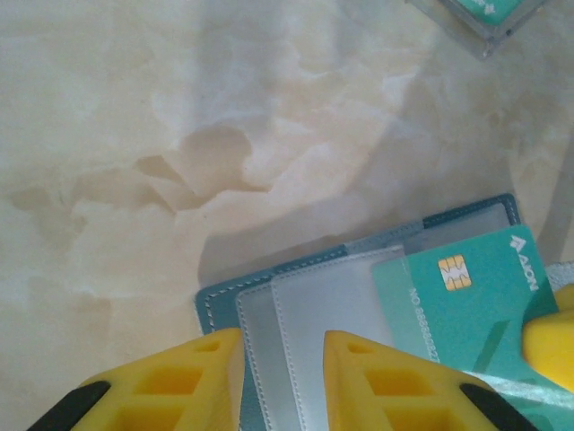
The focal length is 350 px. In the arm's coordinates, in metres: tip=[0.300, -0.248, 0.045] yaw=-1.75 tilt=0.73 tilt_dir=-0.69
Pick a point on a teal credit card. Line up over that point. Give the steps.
Teal credit card: pixel (475, 296)
Spot straight below the gripper: (254, 334)
Gap right in the image ≈ 0.071 m
Gap up in the image ≈ 0.012 m
Image right, in the arm's axes = (cos(yaw), sin(yaw)) = (cos(-1.75), sin(-1.75)) = (-0.178, -0.984)
Image up, in the arm's axes = (-sin(yaw), cos(yaw)) = (0.984, -0.178)
Move = gap right × image right + gap up × image up = 0.071 × (-0.178, -0.984) + 0.012 × (0.984, -0.178) = (-0.001, -0.072) m
Goal = tip + move = (0.300, -0.248) + (-0.001, -0.072) = (0.299, -0.320) m
Distance to move = √((-0.001)² + (-0.072)²) = 0.072 m
Lined up already (within 0.02 m)? 0.072 ≥ 0.02, so no
